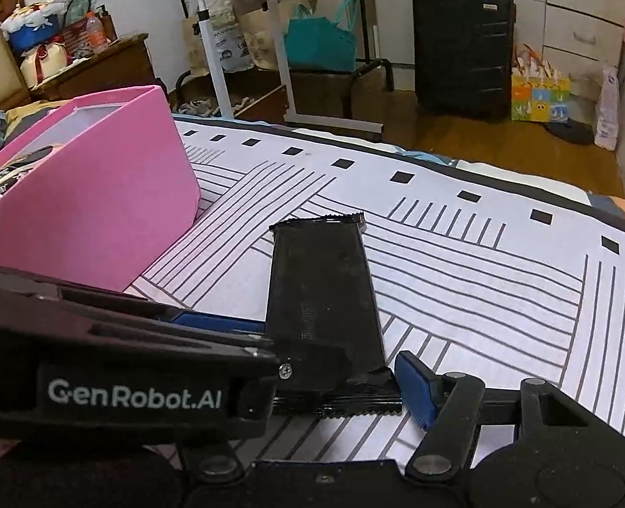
Input: Give the pixel coordinates of the pink fabric storage box.
Output: column 101, row 193
Input: Is the spot at column 130, row 379 nearer the camera than the spot at column 160, row 192, or is it the reverse?
Output: The spot at column 130, row 379
Input: Compare the depth of the spot at column 592, row 162 and the spot at column 258, row 8; which is closer to the camera?
Output: The spot at column 592, row 162
